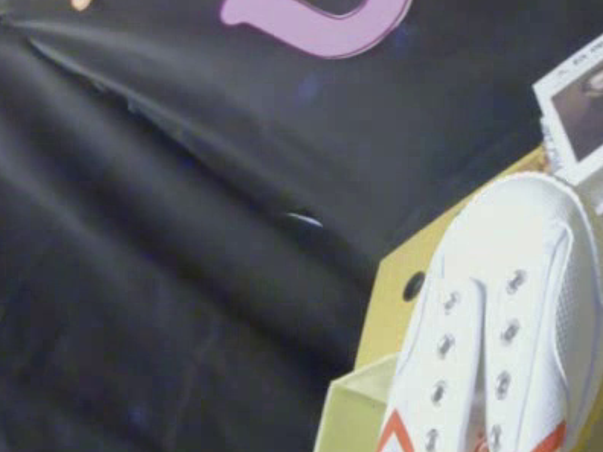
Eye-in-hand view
Query: If I'm looking through this camera, how far away is pixel (340, 60) in inches?
Result: ~34.2 in.
Query: How far from the camera would you say pixel (358, 93) is in inches?
Result: ~35.6 in.
Query: Find the real distance, not the image one, between pixel (530, 349) and pixel (156, 128). Measure in inches.
Result: ~43.0 in.
Query: Tell me whether pixel (174, 321) is closer to the camera than pixel (384, 397). Yes or no?
Result: No.
Query: Determine whether pixel (530, 349) is positioned farther from the camera than pixel (156, 128). Yes or no?
Result: No.
Query: Give me the range from the camera to pixel (300, 175). Measure in inches.
Result: ~42.1 in.
Query: Straight-line distance, pixel (300, 175) to pixel (340, 60) in inches?
Result: ~11.9 in.
